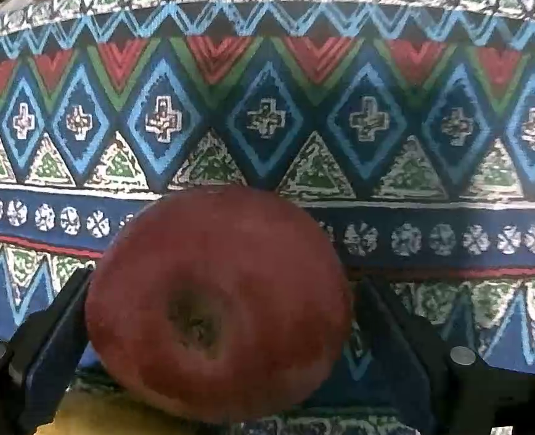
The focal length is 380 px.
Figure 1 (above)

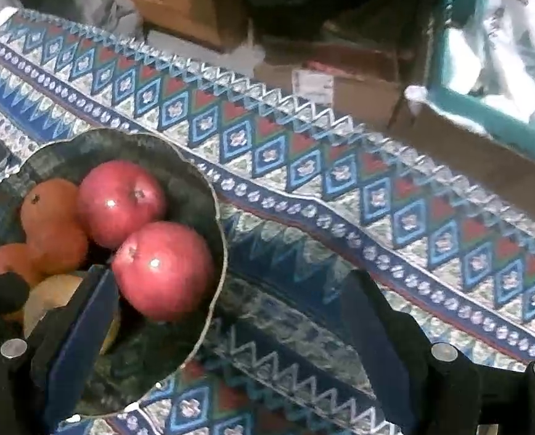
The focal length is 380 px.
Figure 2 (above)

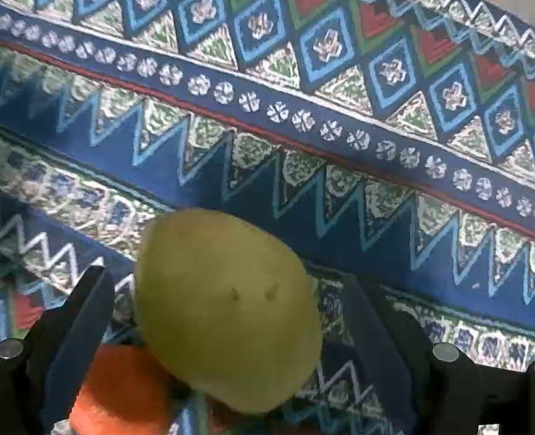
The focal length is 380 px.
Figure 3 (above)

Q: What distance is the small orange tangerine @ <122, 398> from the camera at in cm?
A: Approx. 11.8 cm.
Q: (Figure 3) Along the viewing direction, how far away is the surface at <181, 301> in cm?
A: Approx. 10.9 cm.
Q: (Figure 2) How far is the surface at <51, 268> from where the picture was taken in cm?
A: Approx. 24.3 cm.
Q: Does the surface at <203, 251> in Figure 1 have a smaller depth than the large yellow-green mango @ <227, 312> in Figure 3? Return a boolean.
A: True
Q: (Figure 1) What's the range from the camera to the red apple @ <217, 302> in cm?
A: Approx. 7.5 cm.
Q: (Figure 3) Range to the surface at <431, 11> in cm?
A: Approx. 17.0 cm.
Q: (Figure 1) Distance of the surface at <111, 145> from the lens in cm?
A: Approx. 13.3 cm.
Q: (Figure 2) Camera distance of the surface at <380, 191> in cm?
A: Approx. 29.4 cm.
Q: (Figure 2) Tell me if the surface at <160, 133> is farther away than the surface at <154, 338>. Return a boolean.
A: True
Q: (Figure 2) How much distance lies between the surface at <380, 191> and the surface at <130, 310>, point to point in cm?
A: Approx. 21.8 cm.
